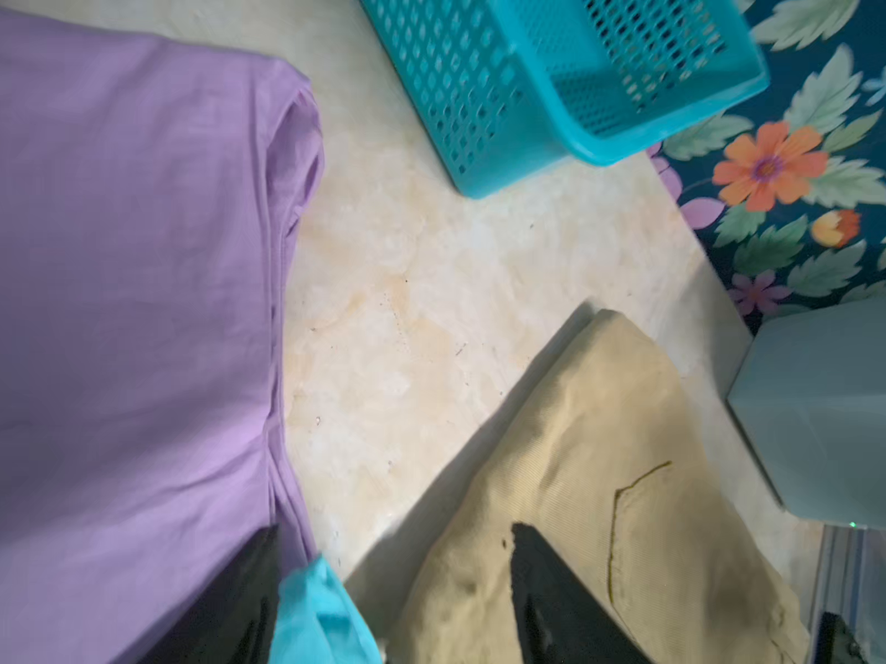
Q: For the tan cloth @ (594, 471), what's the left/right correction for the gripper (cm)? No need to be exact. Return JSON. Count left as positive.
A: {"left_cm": -13}
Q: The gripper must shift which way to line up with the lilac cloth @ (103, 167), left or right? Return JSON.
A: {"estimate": "left"}
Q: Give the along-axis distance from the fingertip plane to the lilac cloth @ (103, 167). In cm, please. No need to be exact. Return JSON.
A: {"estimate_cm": 11}
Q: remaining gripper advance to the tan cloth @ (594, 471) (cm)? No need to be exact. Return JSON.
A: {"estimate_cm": 12}
